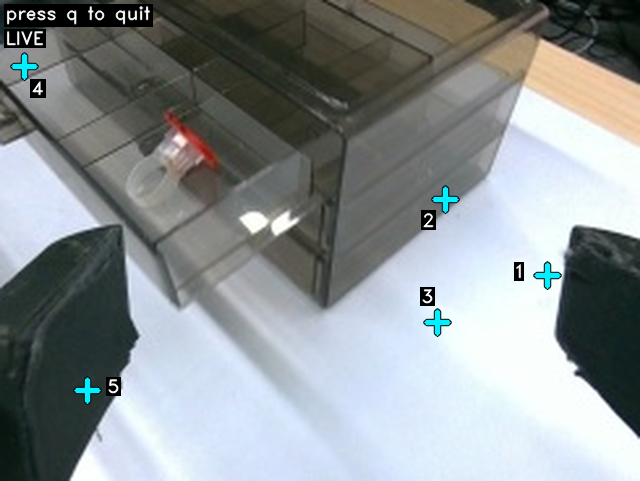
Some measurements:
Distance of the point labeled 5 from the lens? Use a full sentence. The depth at the point labeled 5 is 0.077 m.
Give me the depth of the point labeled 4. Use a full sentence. The point labeled 4 appears at a camera distance of 0.303 m.
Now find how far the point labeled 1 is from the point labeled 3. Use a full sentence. The distance separating the point labeled 3 and the point labeled 1 is roughly 0.064 m.
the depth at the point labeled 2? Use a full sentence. The distance between the camera and the point labeled 2 comes out to 0.293 m.
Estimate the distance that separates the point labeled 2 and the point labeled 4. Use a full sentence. The estimated distance from the point labeled 4 to the point labeled 2 is 0.240 m.
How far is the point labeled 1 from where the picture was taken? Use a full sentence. The point labeled 1 lies at roughly 0.282 m from the camera.
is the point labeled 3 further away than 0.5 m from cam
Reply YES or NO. NO
